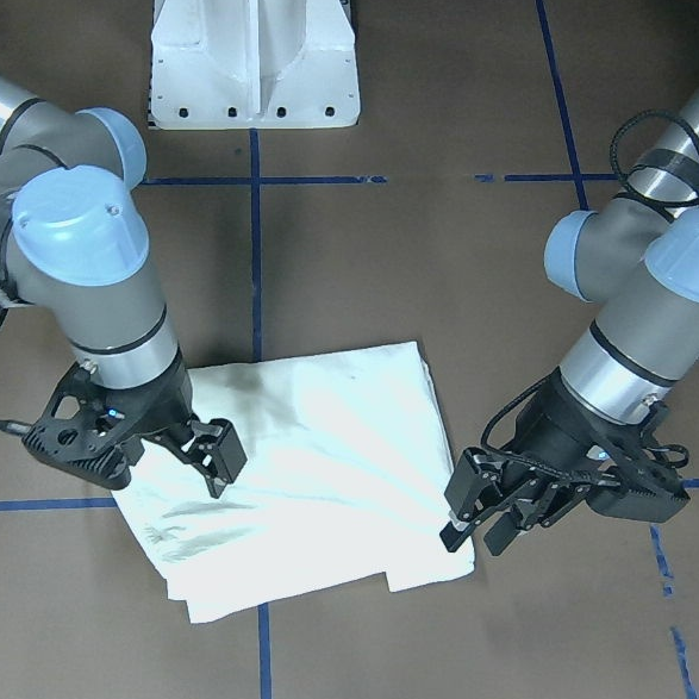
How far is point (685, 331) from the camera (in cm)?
56.5
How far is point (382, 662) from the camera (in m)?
0.776
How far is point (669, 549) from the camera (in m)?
0.831
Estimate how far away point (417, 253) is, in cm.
96.6
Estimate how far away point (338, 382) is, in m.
0.859
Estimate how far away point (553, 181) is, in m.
1.017
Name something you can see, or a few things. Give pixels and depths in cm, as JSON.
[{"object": "white cotton t-shirt", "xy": [348, 455], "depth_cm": 82.3}]
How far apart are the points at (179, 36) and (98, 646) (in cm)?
74.7
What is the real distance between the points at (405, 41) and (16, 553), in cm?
81.5
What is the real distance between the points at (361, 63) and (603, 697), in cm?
80.2
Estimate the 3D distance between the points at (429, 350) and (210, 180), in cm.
34.2
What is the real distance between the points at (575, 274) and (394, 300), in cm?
24.8
